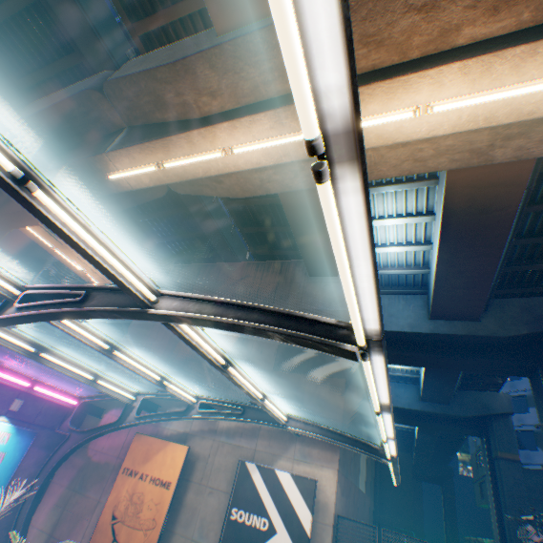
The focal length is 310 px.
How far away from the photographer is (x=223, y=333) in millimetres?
14813

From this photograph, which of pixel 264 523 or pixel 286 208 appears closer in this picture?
pixel 264 523

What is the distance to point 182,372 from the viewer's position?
14168 millimetres

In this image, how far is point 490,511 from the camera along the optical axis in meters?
22.3

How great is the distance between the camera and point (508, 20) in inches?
233

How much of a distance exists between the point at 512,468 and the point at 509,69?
27049 millimetres

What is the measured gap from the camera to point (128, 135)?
10072 mm

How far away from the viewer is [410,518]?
45.5 m

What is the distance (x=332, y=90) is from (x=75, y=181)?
12614 millimetres

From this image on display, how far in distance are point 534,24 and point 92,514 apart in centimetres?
1916

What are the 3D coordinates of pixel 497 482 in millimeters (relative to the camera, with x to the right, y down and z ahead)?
(16047, 15030, 22086)

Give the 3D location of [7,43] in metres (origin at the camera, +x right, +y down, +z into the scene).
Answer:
(-9.51, -8.18, 10.76)

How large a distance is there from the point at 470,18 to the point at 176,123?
7438mm

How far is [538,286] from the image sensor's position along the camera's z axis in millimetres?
14602

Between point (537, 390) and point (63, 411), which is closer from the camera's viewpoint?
point (63, 411)

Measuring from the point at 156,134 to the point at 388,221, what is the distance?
944 cm

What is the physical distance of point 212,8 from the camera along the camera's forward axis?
737 centimetres

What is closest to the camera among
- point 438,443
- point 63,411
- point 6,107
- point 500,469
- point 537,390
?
point 6,107

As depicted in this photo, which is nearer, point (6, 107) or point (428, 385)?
point (6, 107)

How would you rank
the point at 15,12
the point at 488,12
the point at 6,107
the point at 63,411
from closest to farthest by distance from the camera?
the point at 488,12
the point at 15,12
the point at 6,107
the point at 63,411

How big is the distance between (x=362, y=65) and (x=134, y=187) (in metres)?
8.05

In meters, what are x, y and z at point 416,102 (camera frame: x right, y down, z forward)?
(3.12, -3.64, 6.77)

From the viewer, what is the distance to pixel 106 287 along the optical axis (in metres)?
5.20
